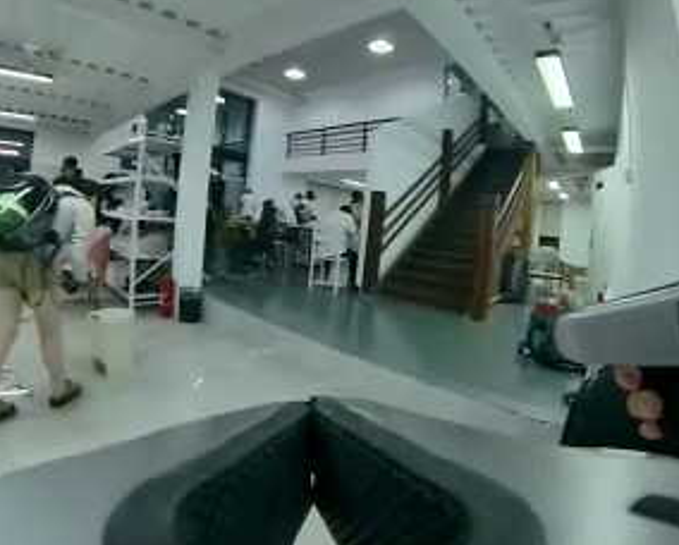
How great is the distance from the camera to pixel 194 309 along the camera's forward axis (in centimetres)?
353.4

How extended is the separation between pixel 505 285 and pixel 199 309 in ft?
12.677

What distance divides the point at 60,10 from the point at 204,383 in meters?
3.555

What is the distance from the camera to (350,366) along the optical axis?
7.793 ft

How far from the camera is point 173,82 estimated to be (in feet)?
12.576

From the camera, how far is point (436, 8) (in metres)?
2.084

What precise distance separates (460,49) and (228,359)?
313.0cm

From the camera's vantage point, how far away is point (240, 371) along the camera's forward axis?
2543 millimetres

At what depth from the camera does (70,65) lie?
3.344 metres

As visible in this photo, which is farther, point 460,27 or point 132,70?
point 132,70

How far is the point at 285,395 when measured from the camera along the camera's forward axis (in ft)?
7.528

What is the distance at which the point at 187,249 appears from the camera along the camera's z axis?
3597 mm

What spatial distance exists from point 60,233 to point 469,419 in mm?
2304

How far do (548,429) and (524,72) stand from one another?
3392mm

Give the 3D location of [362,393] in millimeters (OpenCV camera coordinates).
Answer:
(151, 782, 2321)

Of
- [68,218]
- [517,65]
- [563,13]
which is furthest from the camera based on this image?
[517,65]

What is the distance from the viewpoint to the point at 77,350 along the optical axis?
2.350m

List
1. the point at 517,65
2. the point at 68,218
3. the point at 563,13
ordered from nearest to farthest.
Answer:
1. the point at 68,218
2. the point at 563,13
3. the point at 517,65

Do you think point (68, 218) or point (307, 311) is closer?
point (68, 218)

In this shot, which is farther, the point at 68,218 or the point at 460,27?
the point at 460,27

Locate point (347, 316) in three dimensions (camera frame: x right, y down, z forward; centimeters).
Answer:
(8.0, 41.2, 337.2)

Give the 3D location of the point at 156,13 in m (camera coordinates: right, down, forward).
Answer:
(-1.594, -2.266, 2.444)

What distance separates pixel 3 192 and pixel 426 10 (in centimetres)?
271.3
